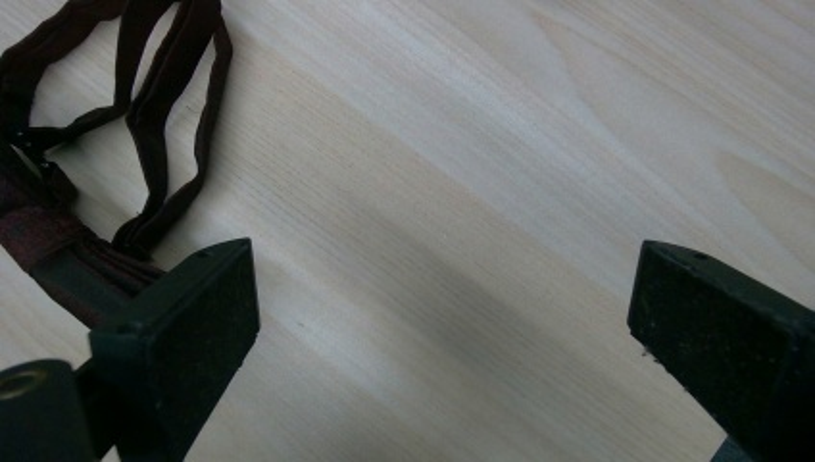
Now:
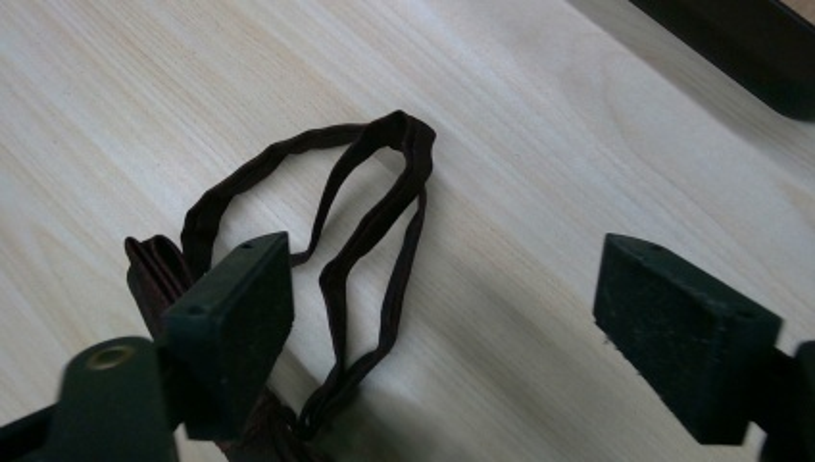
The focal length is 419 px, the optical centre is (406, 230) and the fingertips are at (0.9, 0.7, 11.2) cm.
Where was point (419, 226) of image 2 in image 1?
[223, 72]
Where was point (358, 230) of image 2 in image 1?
[151, 72]
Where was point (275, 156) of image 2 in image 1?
[79, 17]
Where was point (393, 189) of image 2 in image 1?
[172, 27]
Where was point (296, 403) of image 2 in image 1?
[107, 232]
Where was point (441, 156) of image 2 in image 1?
[239, 9]
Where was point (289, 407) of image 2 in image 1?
[99, 235]
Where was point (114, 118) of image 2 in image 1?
out of view
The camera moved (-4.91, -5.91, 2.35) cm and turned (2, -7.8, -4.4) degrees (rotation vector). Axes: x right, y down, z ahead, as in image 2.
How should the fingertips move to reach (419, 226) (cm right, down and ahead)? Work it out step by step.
Match in image 1: (223, 72)
Lens distortion: small
Without the rotation = (223, 72) rotated by (-2, 7.8, 4.4) degrees = (300, 85)
Disparity in y = 85 - 226 = -141 px
Pixels from centre = 85 - 230 = -145 px
Depth = (focal length · move down - pixels from centre · move ahead) / disparity = (419 · (-5.91) - (-145) · 2.35) / (-141) = (-2476.29 - (-340.75)) / (-141) = -2135.54 / (-141) = 15.1 cm
Right of the camera = (x - centre x) · depth / focal length = (419 - 406) · 15.1 / 419 = 0.5 cm
Down from the camera = (y - centre y) · depth / focal length = (226 - 230) · 15.1 / 419 = -0.1 cm
From the fingertips = (right, down, depth) - fingertips = (0.5, -0.1, 15.1) - (0.9, 0.7, 11.2) = (-0.4, -0.8, 3.9) cm
Between the fingers? no
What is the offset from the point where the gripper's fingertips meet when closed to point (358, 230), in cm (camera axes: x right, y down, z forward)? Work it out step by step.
Match in image 1: (151, 72)
Lens distortion: small
Without the rotation = (151, 72) rotated by (-2, 7.8, 4.4) degrees = (237, 83)
Disparity in y = 83 - 230 = -147 px
Pixels from centre = 83 - 230 = -147 px
Depth = (focal length · move down - pixels from centre · move ahead) / disparity = (419 · (-5.91) - (-147) · 2.35) / (-147) = (-2476.29 - (-345.45)) / (-147) = -2130.84 / (-147) = 14.5 cm
Right of the camera = (x - centre x) · depth / focal length = (358 - 406) · 14.5 / 419 = -1.7 cm
Down from the camera = (y - centre y) · depth / focal length = (230 - 230) · 14.5 / 419 = 0.0 cm
From the fingertips = (right, down, depth) - fingertips = (-1.7, 0.0, 14.5) - (0.9, 0.7, 11.2) = (-2.6, -0.7, 3.3) cm
Between the fingers? no
